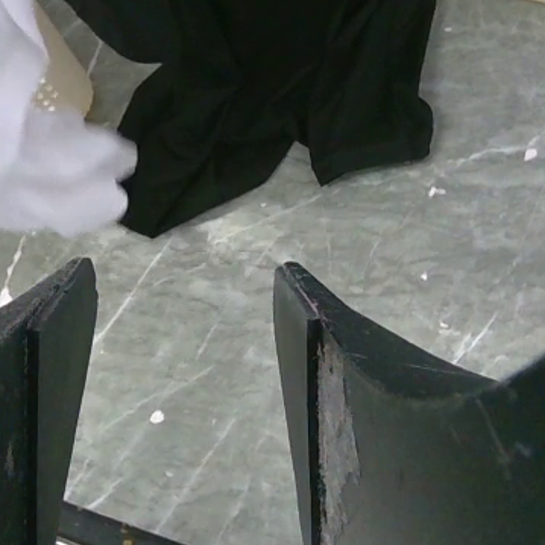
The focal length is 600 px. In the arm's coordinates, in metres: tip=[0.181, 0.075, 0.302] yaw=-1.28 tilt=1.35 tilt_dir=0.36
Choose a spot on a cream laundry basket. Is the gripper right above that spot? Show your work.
Cream laundry basket: pixel (66, 87)
Where the gripper would land: (332, 406)
Error right in the image: about -0.203 m
Error up in the image: about 0.270 m
Image right, in the arm's axes = (cos(yaw), sin(yaw)) = (cos(-1.28), sin(-1.28)) = (0.287, -0.958)
Image up, in the arm's axes = (-sin(yaw), cos(yaw)) = (0.958, 0.287)
Move = error right * image right + error up * image up = -0.203 * (0.287, -0.958) + 0.270 * (0.958, 0.287) = (0.200, 0.272) m
Goal = tip + move = (0.181, 0.075) + (0.200, 0.272) = (0.381, 0.347) m
Distance to move = sqrt(0.200^2 + 0.272^2) = 0.338 m
Lined up (within 0.02 m)? 0.338 >= 0.02, so no
